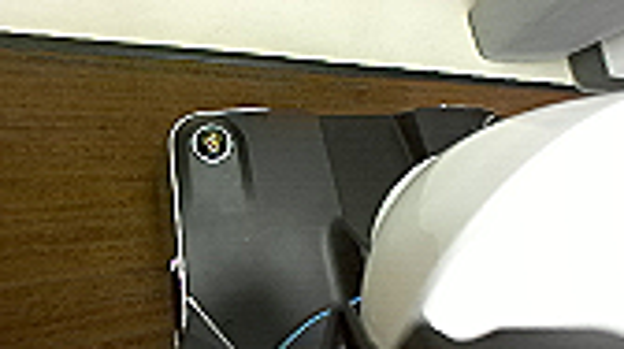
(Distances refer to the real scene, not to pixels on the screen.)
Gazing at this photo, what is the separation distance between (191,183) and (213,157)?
0.05 metres

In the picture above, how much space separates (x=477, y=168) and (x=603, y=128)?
4.2 centimetres

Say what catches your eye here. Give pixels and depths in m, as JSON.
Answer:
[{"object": "whitish bowl", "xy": [503, 224], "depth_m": 0.107}]

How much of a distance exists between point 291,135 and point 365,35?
22.44 inches

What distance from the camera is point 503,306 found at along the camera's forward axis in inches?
4.09

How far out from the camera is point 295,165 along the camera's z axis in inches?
19.78

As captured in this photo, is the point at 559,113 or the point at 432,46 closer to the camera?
the point at 559,113

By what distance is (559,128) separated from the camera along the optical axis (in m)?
0.12

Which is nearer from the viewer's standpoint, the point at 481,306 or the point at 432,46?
the point at 481,306

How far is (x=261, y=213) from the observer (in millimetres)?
462

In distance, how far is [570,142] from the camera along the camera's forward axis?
11.4 centimetres

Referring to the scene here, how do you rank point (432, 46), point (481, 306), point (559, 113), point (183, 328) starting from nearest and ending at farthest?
1. point (481, 306)
2. point (559, 113)
3. point (183, 328)
4. point (432, 46)

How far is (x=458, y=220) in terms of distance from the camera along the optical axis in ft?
0.37

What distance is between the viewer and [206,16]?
0.80 meters

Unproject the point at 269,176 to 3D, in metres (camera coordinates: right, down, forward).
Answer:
(-0.061, 0.002, 0.484)

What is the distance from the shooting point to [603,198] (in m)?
0.11

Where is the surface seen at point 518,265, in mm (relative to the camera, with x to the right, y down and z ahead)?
(65, 29, 106)

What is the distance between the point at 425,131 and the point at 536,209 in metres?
0.52
